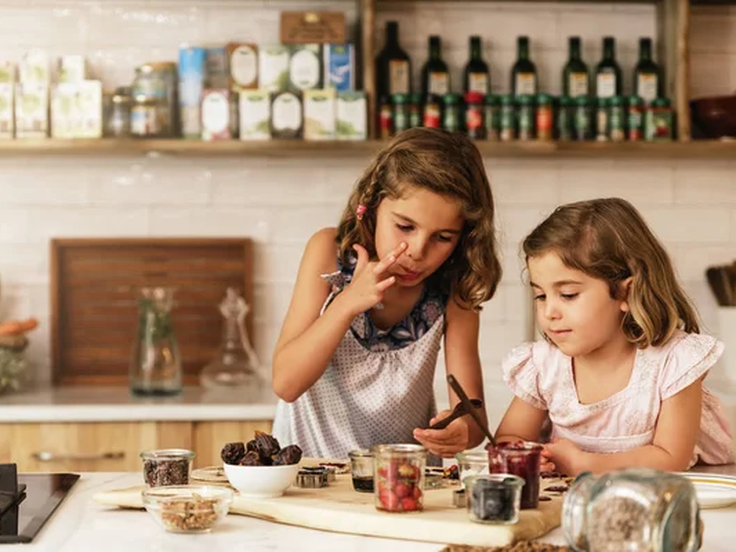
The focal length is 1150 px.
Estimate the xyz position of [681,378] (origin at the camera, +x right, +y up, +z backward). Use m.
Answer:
(0.56, -0.18, -2.04)

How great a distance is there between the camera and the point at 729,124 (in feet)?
12.1

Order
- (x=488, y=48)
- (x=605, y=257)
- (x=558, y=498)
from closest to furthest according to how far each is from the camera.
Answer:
(x=558, y=498) → (x=605, y=257) → (x=488, y=48)

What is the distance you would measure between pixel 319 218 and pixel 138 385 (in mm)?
818

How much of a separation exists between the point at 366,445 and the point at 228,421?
87cm

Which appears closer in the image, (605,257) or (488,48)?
(605,257)

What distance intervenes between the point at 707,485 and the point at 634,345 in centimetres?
42

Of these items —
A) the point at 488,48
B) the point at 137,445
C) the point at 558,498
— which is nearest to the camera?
the point at 558,498

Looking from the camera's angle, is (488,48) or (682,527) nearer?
(682,527)

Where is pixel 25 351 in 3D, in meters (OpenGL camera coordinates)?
(-1.08, -0.24, -3.64)

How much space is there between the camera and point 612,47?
378 cm

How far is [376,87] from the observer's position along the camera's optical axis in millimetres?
3670

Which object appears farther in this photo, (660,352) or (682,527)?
(660,352)

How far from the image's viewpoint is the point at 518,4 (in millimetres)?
3833

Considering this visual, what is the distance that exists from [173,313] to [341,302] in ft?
5.58

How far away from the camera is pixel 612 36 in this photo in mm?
3857

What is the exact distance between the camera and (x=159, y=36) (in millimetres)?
3773

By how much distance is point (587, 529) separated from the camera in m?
1.30

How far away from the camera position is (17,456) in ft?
10.5

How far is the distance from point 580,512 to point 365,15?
8.29 feet

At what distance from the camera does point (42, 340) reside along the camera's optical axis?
378 centimetres

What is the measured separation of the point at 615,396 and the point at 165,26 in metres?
2.24

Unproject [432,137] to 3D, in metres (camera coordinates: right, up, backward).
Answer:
(0.13, 0.28, -2.31)
